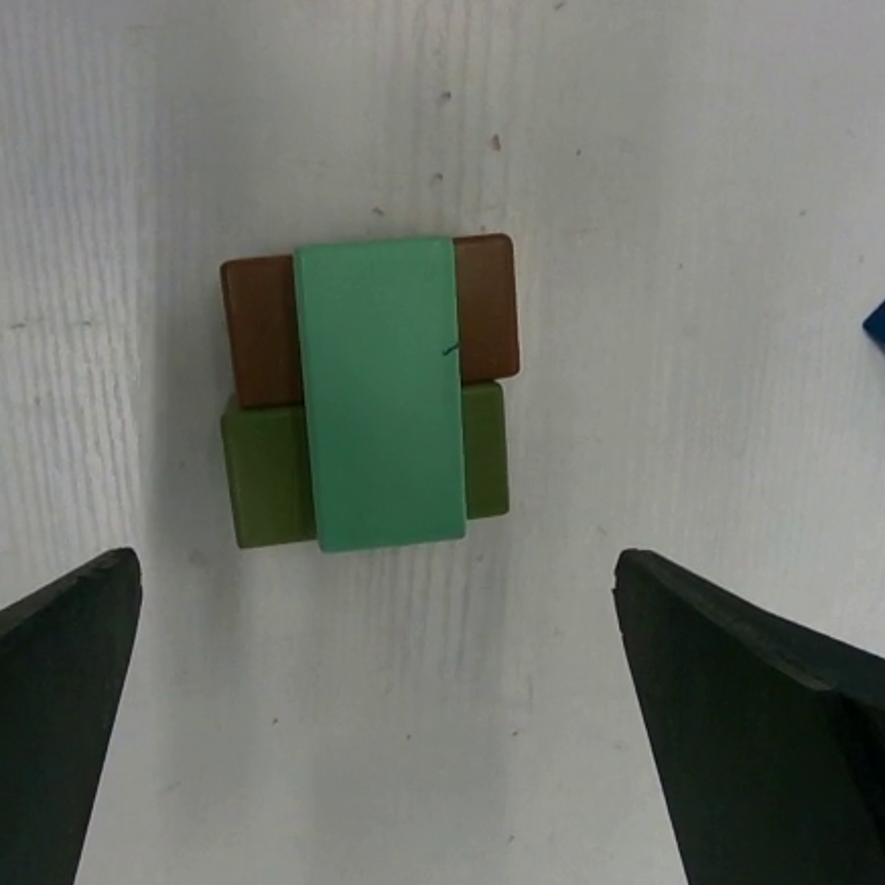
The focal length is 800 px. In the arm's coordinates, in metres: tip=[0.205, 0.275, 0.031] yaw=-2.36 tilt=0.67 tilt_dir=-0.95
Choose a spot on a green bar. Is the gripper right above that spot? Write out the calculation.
Green bar: pixel (378, 301)
Going straight down, the gripper lands at: (378, 532)
Error right in the image: about 0.000 m
Error up in the image: about 0.045 m
Image right, in the arm's axes = (cos(yaw), sin(yaw)) = (cos(-2.36), sin(-2.36)) = (-0.710, -0.704)
Image up, in the arm's axes = (-sin(yaw), cos(yaw)) = (0.704, -0.710)
Move = error right * image right + error up * image up = 0.000 * (-0.710, -0.704) + 0.045 * (0.704, -0.710) = (0.032, -0.032) m
Target = tip + move = (0.205, 0.275) + (0.032, -0.032) = (0.237, 0.243) m
Length of the move = sqrt(0.032^2 + (-0.032)^2) = 0.045 m
Lined up (within 0.02 m)? 0.045 >= 0.02, so no
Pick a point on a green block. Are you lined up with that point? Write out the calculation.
Green block: pixel (264, 443)
Going straight down, the gripper lands at: (378, 532)
Error right in the image: about -0.022 m
Error up in the image: about 0.016 m
Image right, in the arm's axes = (cos(yaw), sin(yaw)) = (cos(-2.36), sin(-2.36)) = (-0.710, -0.704)
Image up, in the arm's axes = (-sin(yaw), cos(yaw)) = (0.704, -0.710)
Move = error right * image right + error up * image up = -0.022 * (-0.710, -0.704) + 0.016 * (0.704, -0.710) = (0.027, 0.004) m
Target = tip + move = (0.205, 0.275) + (0.027, 0.004) = (0.232, 0.279) m
Length of the move = sqrt(0.027^2 + 0.004^2) = 0.027 m
Lined up (within 0.02 m)? 0.027 >= 0.02, so no
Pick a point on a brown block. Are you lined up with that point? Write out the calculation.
Brown block: pixel (256, 287)
Going straight down, the gripper lands at: (378, 532)
Error right in the image: about -0.024 m
Error up in the image: about 0.047 m
Image right, in the arm's axes = (cos(yaw), sin(yaw)) = (cos(-2.36), sin(-2.36)) = (-0.710, -0.704)
Image up, in the arm's axes = (-sin(yaw), cos(yaw)) = (0.704, -0.710)
Move = error right * image right + error up * image up = -0.024 * (-0.710, -0.704) + 0.047 * (0.704, -0.710) = (0.050, -0.016) m
Target = tip + move = (0.205, 0.275) + (0.050, -0.016) = (0.255, 0.259) m
Length of the move = sqrt(0.050^2 + (-0.016)^2) = 0.052 m
Lined up (within 0.02 m)? 0.052 >= 0.02, so no
